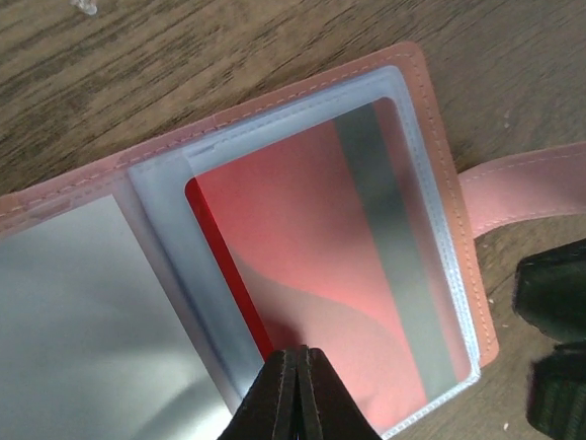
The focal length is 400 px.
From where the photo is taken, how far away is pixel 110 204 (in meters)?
0.080

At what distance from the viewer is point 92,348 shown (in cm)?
8.1

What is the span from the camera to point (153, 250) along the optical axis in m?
0.084

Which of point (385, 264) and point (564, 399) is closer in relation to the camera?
point (564, 399)

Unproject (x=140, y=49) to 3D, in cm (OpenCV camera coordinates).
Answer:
(-3.3, -3.7, 8.6)

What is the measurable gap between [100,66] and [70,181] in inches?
0.99

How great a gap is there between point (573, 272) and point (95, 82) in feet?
0.340

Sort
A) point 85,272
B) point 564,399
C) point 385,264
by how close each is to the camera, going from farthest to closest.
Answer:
point 385,264 > point 85,272 > point 564,399

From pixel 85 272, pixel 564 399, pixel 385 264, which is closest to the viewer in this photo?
pixel 564 399

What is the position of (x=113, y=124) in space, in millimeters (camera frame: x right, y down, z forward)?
(-39, -21, 86)

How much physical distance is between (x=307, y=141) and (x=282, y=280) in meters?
0.032

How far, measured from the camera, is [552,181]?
113 millimetres

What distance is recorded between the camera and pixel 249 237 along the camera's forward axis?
0.289 feet

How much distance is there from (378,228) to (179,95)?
5.6 centimetres

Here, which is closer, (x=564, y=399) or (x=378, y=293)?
(x=564, y=399)

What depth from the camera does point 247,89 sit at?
9.5cm

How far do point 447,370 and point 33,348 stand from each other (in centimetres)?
10.4

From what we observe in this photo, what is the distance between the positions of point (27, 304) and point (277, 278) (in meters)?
0.050

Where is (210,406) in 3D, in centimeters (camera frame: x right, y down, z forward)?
(-2.0, 4.5, 9.4)

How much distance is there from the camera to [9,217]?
7.8cm

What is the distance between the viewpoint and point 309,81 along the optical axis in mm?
100

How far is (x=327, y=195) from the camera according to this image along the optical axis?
93 millimetres

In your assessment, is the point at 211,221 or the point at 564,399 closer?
the point at 564,399
